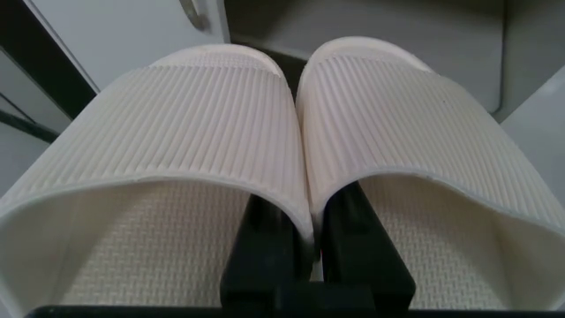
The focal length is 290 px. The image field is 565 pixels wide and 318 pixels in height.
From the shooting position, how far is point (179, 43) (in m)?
0.310

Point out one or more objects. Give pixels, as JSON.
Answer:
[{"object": "white slippers", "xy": [212, 115]}]
